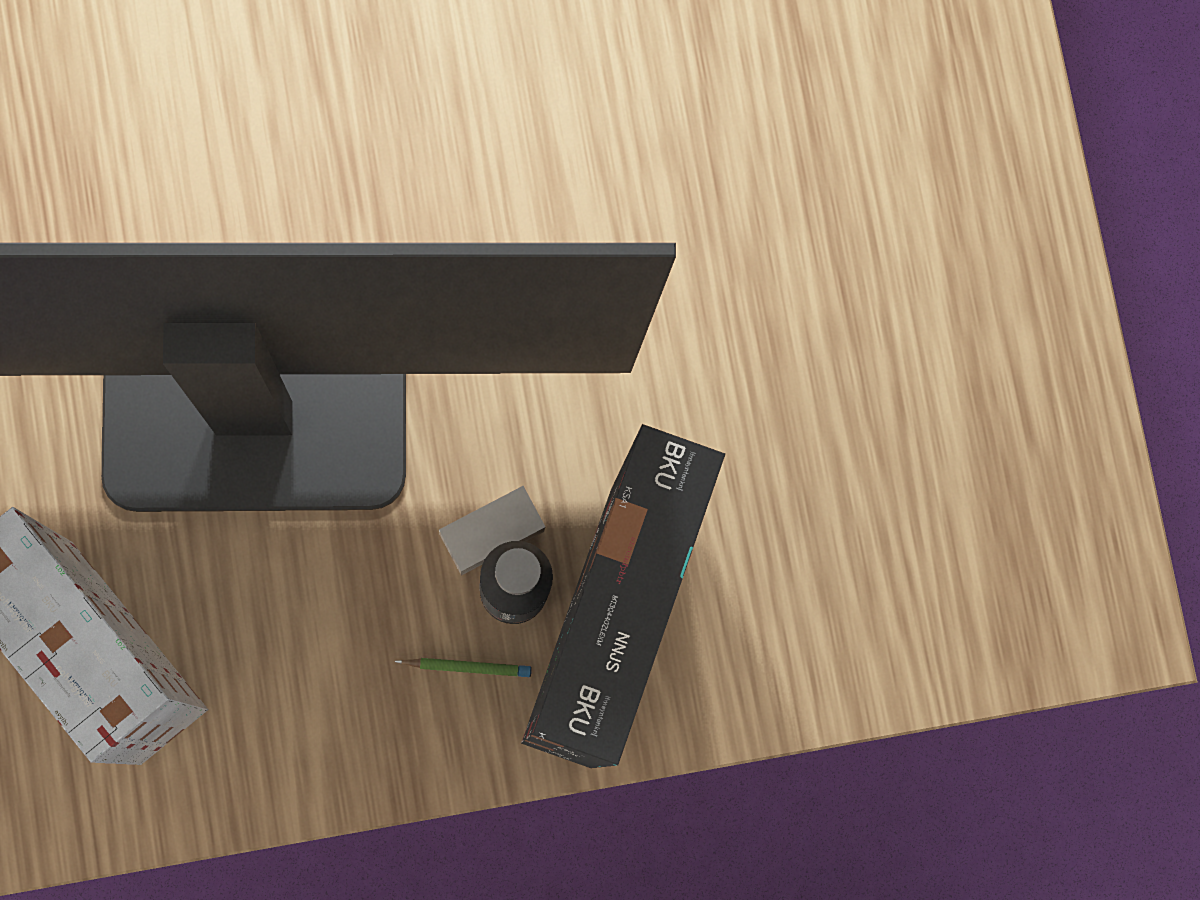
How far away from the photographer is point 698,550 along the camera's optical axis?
156.1 cm

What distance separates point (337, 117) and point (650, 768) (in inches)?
21.21

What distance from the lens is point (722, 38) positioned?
1.623 meters

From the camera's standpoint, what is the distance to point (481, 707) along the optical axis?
153.4 centimetres

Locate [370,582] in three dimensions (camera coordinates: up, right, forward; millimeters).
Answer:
(-97, -167, 1543)

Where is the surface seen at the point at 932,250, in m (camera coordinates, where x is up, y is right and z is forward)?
(0.151, 0.252, 1.607)

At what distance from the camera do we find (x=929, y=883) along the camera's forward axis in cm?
241.2

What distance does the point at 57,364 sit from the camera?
1.409 m

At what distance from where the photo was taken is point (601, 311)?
1.275 meters

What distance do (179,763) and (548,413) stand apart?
368mm

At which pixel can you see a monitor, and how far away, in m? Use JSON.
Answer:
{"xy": [303, 328], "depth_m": 1.309}

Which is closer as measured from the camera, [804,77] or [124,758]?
[124,758]

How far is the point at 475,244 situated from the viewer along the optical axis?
44.77 inches

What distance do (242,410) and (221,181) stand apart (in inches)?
8.97

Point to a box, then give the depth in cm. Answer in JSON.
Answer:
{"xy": [623, 599], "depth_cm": 125.8}

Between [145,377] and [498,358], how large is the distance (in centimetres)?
29.7

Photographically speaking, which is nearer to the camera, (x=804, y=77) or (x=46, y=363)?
(x=46, y=363)

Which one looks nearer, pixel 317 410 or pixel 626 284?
pixel 626 284

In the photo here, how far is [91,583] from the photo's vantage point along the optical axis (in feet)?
4.689
